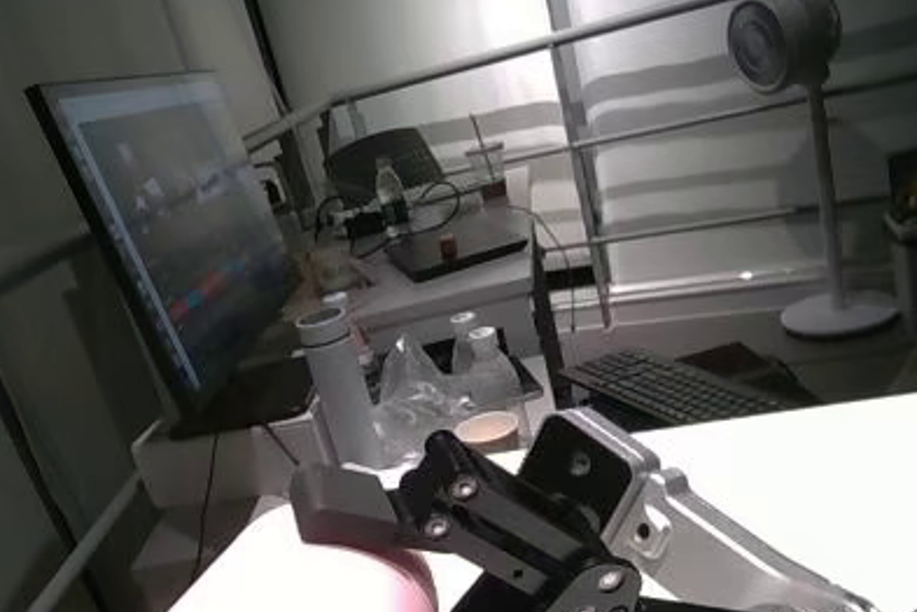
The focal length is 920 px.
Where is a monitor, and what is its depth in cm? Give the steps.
Pixel: (152, 157)
Opposite edges: (118, 80), (246, 352)
Size in the image = sqrt((246 - 118)^2 + (352 - 80)^2) = 301 px
Actual size ≈ 36.4 cm
Distance from the camera = focal length * actual size / size in the image = 920 * 36.4 / 301 = 111.3 cm
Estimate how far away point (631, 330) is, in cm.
306.9
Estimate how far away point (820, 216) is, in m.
2.842
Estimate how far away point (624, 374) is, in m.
1.386
